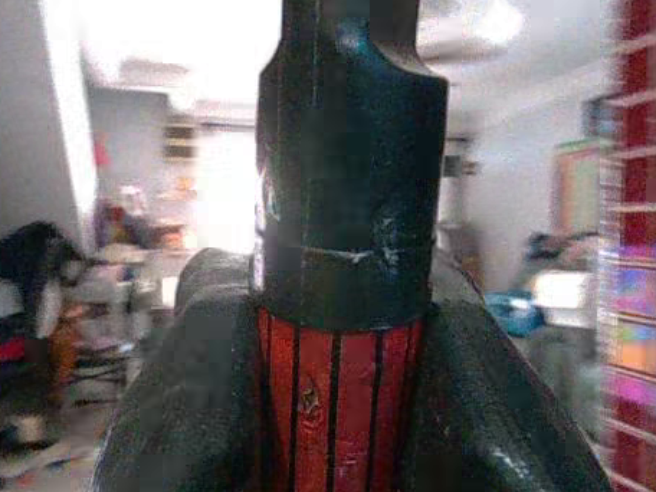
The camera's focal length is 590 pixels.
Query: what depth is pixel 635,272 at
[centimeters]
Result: 55.2 cm.
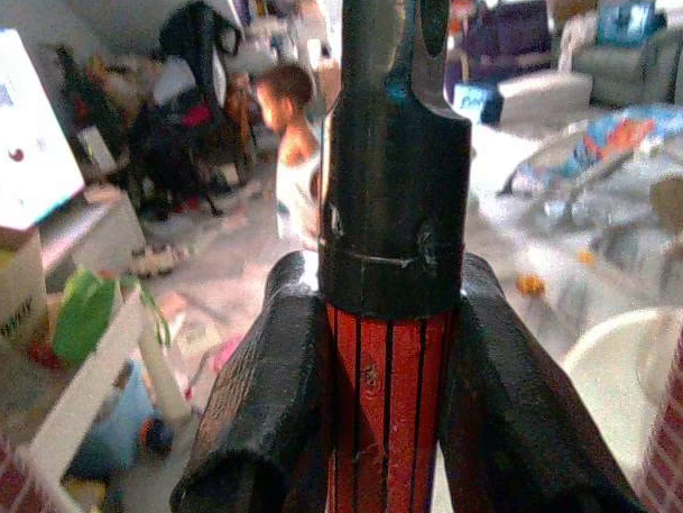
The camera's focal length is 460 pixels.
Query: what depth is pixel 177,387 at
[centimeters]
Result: 101.5 cm.
